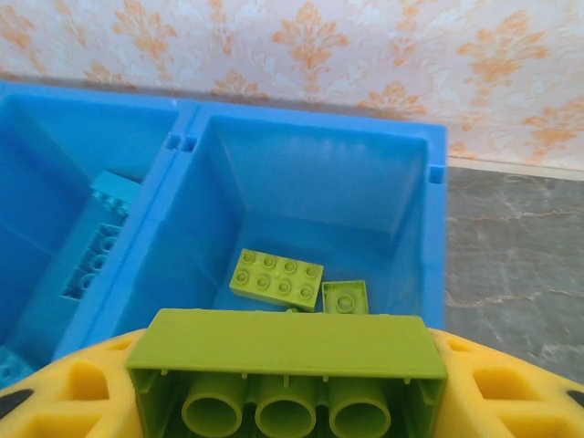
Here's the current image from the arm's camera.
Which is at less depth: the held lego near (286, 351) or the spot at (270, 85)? The held lego near (286, 351).
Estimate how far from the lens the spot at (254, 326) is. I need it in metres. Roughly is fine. Estimated at 0.07 meters.
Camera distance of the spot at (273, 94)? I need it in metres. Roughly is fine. About 0.33 meters.
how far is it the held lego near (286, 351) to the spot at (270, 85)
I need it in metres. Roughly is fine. Looks like 0.30 meters.
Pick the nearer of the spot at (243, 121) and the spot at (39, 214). The closer one is the spot at (243, 121).
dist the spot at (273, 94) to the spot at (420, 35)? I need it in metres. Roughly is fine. The distance is about 0.14 meters.
